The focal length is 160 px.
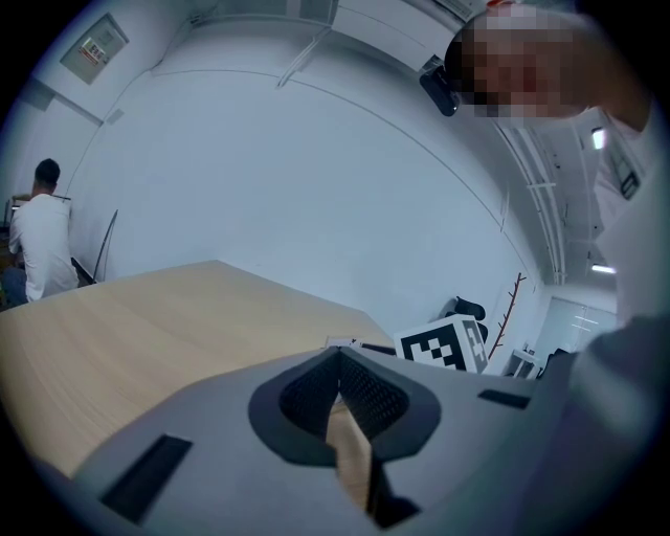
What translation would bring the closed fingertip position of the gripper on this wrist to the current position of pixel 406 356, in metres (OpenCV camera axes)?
(0.059, 0.030, 0.021)

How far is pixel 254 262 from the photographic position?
841 mm

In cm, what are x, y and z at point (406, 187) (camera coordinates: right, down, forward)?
(48.8, -55.6, 96.6)

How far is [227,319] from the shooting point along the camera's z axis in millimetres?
363

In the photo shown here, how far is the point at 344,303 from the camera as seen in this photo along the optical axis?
3.256 feet

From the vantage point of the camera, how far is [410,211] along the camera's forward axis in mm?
998

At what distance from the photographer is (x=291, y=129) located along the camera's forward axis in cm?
75.8

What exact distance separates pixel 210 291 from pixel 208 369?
0.341 m

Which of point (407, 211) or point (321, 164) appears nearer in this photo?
point (321, 164)

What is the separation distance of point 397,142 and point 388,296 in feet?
3.622

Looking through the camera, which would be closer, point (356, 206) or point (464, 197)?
point (356, 206)

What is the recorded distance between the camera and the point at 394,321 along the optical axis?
1.097m

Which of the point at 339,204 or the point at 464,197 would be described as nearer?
the point at 339,204

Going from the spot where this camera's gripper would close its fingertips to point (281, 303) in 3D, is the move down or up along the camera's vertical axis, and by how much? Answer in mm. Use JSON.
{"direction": "down", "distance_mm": 92}

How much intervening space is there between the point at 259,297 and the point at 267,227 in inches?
16.81

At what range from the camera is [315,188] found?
33.47 inches

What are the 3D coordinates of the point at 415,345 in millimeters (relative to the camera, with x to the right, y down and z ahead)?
(75, 74, 132)

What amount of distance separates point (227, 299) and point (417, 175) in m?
1.327

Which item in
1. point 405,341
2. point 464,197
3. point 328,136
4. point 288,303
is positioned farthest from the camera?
point 464,197

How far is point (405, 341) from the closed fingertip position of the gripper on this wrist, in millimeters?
70

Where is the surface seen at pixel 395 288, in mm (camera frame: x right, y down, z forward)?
(412, 139, 1054)

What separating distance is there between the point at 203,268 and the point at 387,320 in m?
1.155

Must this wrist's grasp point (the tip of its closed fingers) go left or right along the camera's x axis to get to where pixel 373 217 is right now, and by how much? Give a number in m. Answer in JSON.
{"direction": "right", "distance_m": 0.225}

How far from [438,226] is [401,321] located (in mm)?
782

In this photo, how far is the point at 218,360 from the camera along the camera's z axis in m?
0.227

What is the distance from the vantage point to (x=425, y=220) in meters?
1.033

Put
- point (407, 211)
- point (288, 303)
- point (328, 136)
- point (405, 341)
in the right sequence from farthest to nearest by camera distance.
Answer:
point (407, 211) > point (328, 136) > point (288, 303) > point (405, 341)
